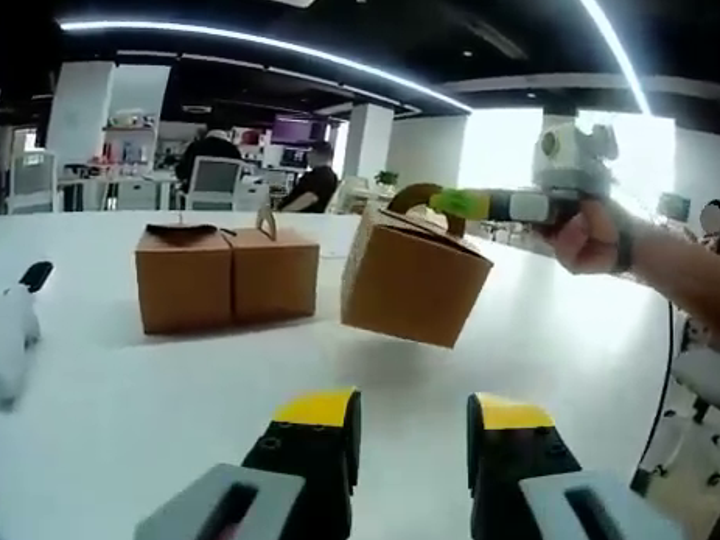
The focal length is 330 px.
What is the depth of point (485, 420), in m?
0.086
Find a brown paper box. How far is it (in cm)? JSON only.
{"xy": [414, 279], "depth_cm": 23.6}
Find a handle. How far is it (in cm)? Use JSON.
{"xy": [417, 195], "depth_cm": 26.9}
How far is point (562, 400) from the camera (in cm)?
24.6
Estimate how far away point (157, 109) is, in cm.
276.0
